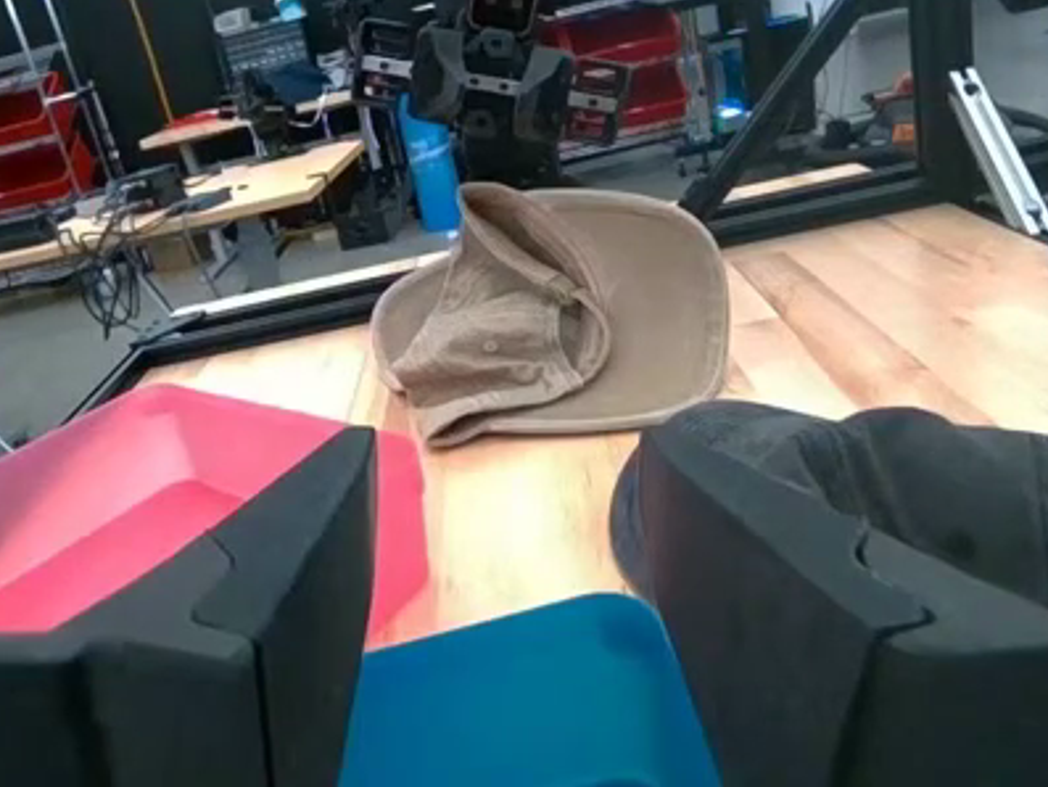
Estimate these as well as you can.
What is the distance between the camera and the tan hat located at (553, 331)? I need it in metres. Roughly 0.535 metres
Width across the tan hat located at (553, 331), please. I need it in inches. Roughly 5.8 inches
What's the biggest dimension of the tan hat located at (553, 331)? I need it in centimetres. Roughly 22.6 centimetres
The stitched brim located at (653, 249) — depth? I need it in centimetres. Roughly 53.2 centimetres
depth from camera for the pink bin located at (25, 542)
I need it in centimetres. Roughly 50.2 centimetres
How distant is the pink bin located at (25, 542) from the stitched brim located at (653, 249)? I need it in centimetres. Roughly 41.7 centimetres
